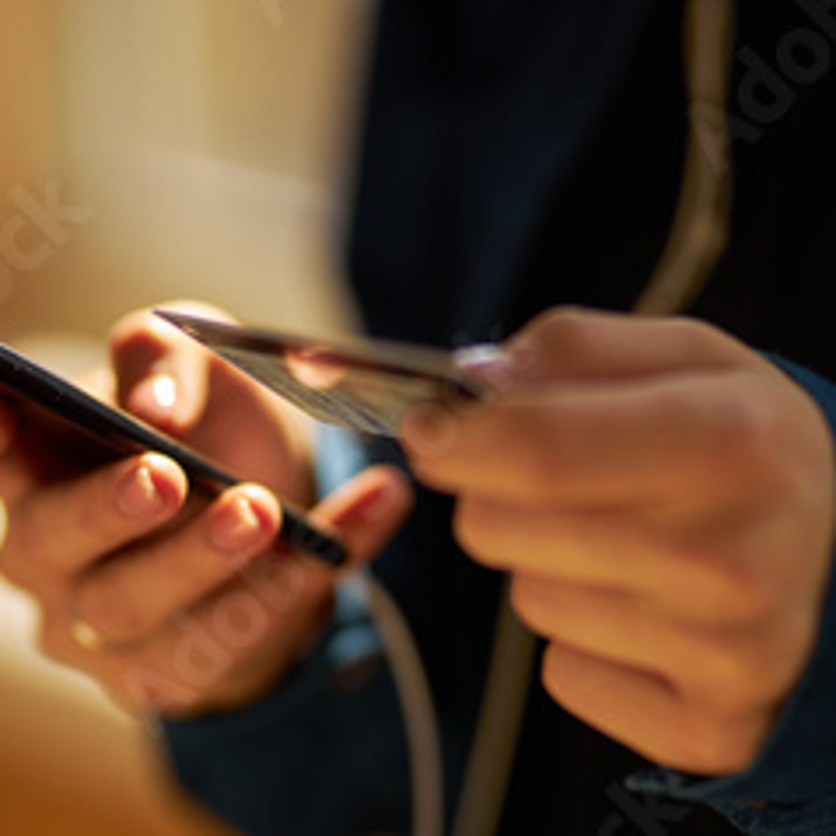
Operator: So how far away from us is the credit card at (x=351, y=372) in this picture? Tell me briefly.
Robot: 43.8 centimetres.
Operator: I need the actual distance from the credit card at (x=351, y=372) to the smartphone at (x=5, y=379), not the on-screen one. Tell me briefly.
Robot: 10.7 centimetres
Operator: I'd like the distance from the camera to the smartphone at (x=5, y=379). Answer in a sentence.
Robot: That's 50.9 centimetres.
